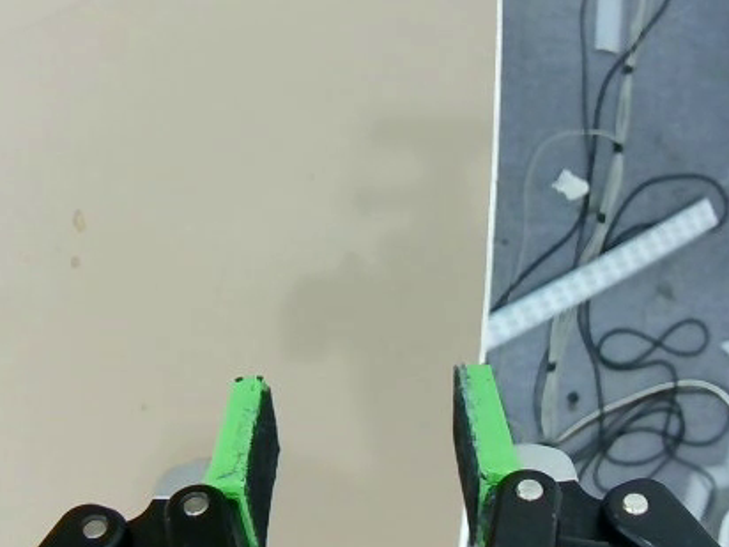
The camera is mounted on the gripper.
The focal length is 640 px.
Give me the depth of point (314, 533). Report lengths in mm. Approx. 353 mm.
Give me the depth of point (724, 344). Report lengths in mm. Approx. 1311 mm.
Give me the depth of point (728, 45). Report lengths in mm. Approx. 1219 mm.
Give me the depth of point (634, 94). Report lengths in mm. Approx. 1232 mm.
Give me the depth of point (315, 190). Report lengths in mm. Approx. 327 mm.
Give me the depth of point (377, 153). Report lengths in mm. Approx. 326 mm.
